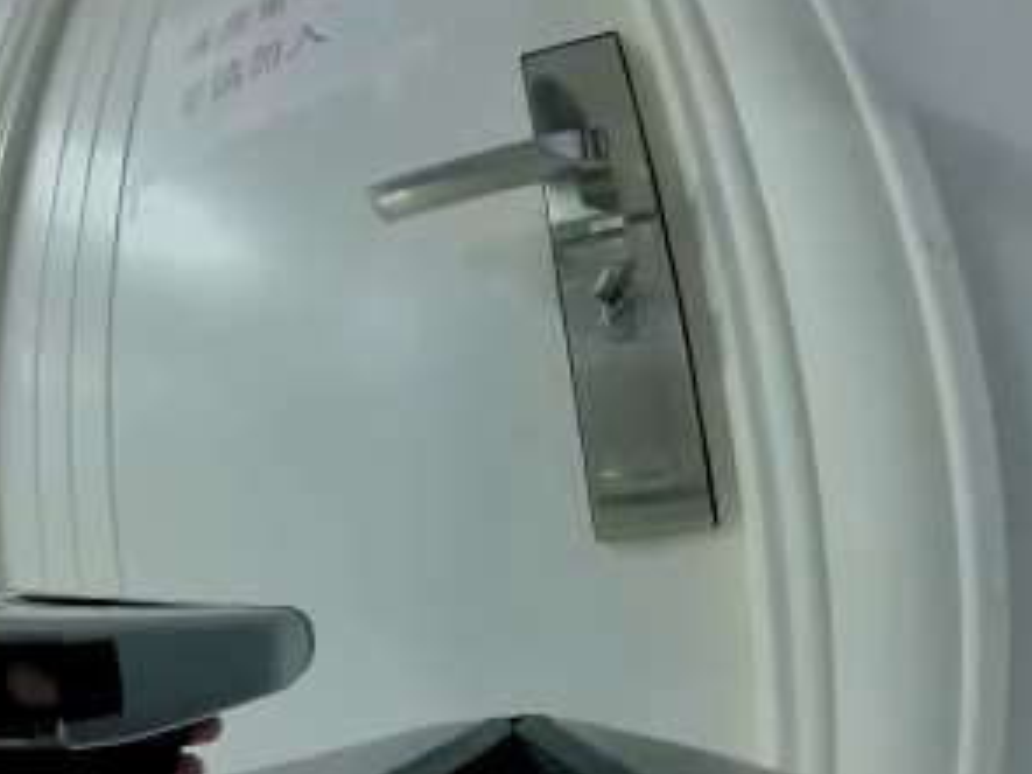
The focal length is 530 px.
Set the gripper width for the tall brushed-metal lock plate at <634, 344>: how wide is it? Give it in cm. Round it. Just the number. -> 7
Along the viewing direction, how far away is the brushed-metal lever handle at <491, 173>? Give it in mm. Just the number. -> 258
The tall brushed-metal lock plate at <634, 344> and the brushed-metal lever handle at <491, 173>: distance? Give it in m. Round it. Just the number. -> 0.12
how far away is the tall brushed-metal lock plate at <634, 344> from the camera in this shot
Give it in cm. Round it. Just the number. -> 29
